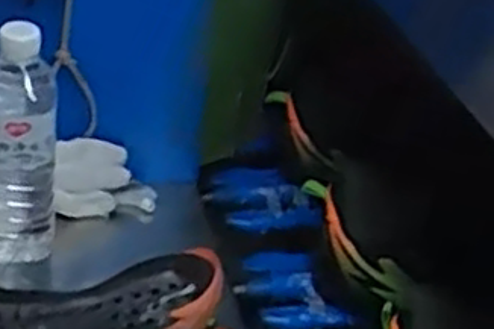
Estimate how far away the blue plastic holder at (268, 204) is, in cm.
99.0
